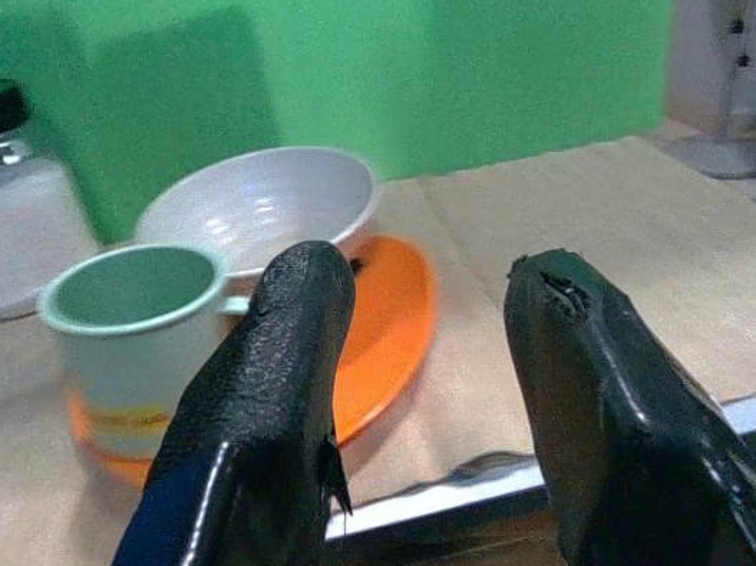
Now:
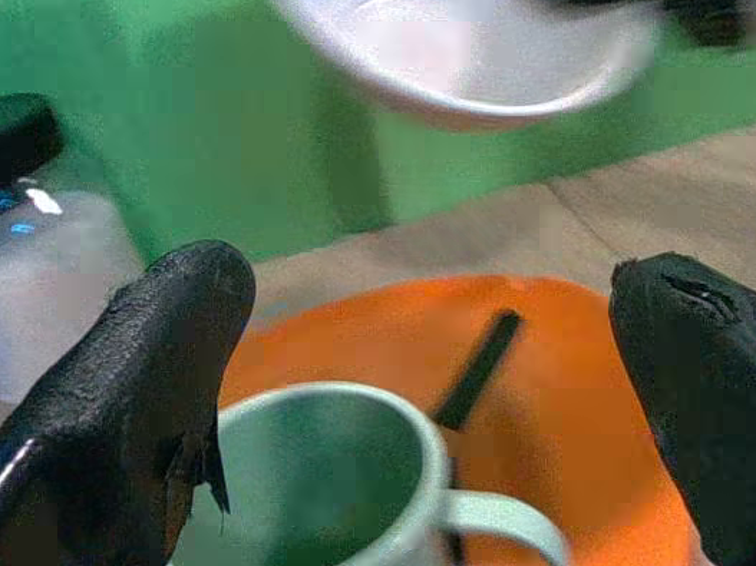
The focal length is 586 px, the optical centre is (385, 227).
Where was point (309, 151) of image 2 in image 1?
[225, 141]
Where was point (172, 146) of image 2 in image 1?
[116, 130]
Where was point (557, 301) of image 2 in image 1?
[387, 253]
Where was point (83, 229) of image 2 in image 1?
[38, 183]
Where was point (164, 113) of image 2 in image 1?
[111, 104]
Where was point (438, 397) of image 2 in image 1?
hidden
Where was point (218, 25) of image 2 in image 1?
[155, 39]
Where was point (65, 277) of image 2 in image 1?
[21, 215]
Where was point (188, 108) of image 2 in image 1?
[130, 101]
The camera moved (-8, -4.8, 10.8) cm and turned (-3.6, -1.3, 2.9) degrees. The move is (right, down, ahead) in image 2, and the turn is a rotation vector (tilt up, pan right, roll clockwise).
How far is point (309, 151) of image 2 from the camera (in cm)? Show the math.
Same point in image 1: (225, 141)
Lens distortion: small
With the camera's turn undone = (225, 141) rotated by (3.6, 1.3, -2.9) degrees = (232, 112)
Parallax in x = 232 − 309 = -77 px
Pixels from centre = 232 − 385 = -153 px
Depth = (focal length × move right − pixels from centre × move ahead) / parallax = (586 × (-8) − (-153) × 10.8) / (-77) = (-4688 − (-1652.4)) / (-77) = -3035.6 / (-77) = 39.4 cm
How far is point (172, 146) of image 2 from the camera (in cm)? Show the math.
Same point in image 1: (116, 130)
Lens distortion: small
With the camera's turn undone = (116, 130) rotated by (3.6, 1.3, -2.9) degrees = (123, 106)
Parallax in x = 123 − 172 = -49 px
Pixels from centre = 123 − 385 = -262 px
Depth = (focal length × move right − pixels from centre × move ahead) / parallax = (586 × (-8) − (-262) × 10.8) / (-49) = (-4688 − (-2829.6)) / (-49) = -1858.4 / (-49) = 37.9 cm
